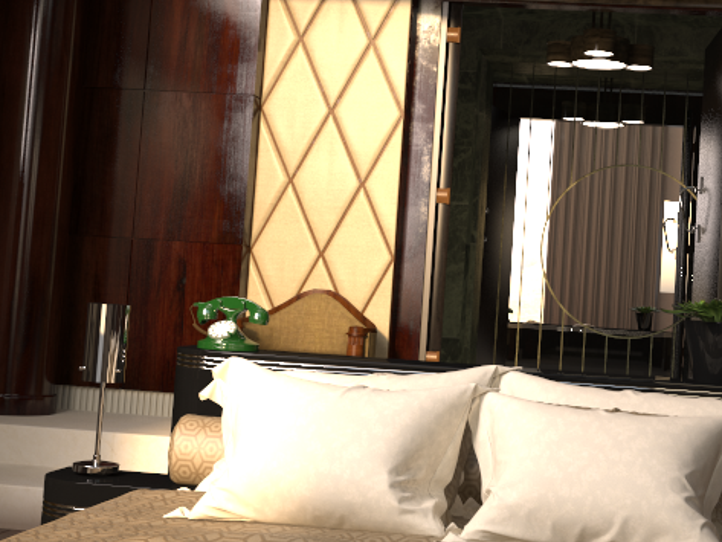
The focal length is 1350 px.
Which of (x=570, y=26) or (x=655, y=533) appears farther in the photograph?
(x=570, y=26)

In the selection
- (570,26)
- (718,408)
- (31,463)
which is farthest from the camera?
(570,26)

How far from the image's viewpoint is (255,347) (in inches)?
133

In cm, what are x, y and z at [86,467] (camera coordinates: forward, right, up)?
(317, -62, -45)

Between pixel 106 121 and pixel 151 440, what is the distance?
1.46 m

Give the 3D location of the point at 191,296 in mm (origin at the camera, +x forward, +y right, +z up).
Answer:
(5540, -677, -102)

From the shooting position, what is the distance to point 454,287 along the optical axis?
704cm

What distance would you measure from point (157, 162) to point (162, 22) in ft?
1.90

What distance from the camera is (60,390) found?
565 centimetres

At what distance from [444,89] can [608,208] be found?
74.0 inches

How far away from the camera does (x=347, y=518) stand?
249 centimetres

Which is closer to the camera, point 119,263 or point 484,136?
point 119,263

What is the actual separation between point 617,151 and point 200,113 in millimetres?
2637

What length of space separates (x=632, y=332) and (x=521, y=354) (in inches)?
24.1

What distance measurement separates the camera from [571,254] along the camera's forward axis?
7247mm

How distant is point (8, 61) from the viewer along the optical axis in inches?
210

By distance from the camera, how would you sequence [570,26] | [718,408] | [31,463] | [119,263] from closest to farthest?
[718,408] → [31,463] → [119,263] → [570,26]

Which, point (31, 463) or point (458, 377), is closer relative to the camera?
point (458, 377)

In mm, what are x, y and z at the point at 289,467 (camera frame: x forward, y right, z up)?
(2498, -128, -356)

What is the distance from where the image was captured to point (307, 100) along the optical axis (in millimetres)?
5569

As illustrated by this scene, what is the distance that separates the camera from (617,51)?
6100 millimetres

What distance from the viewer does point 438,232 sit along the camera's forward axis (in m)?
5.63

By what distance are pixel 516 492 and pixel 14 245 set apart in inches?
131
